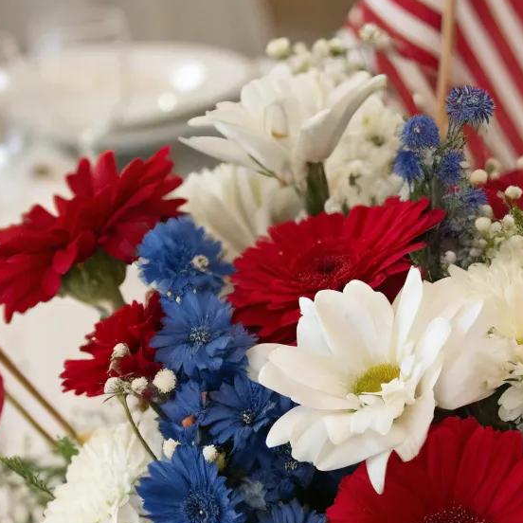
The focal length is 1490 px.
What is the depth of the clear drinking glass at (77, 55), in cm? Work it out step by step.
Endpoints: (78, 9), (78, 151)
Actual size ≈ 14.2 cm
Apparent size = 151 - 9 = 142 px
Depth = focal length · actual size / apparent size = 1490 · 14.2 / 142 = 149.0 cm
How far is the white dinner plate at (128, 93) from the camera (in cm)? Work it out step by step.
Endpoints: (5, 90), (252, 75)
Actual size ≈ 25.8 cm
Apparent size = √((252 - 5)² + (90 - 75)²) = 247 px
Depth = focal length · actual size / apparent size = 1490 · 25.8 / 247 = 155.6 cm
